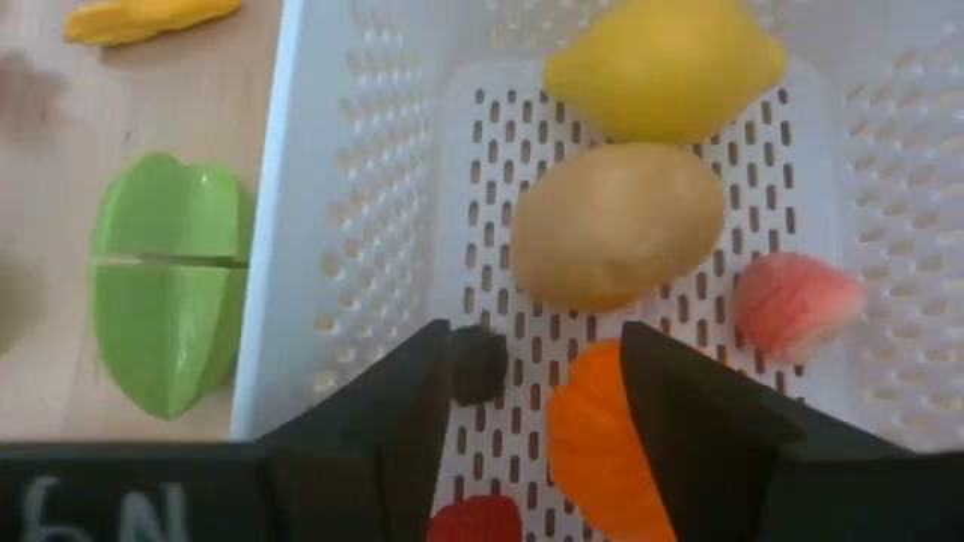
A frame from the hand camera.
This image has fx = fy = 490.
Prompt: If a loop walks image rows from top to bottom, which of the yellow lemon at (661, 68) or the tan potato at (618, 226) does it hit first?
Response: the yellow lemon

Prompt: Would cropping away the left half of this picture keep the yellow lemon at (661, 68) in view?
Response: yes

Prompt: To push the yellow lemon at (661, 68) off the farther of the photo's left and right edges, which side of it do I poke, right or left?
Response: right

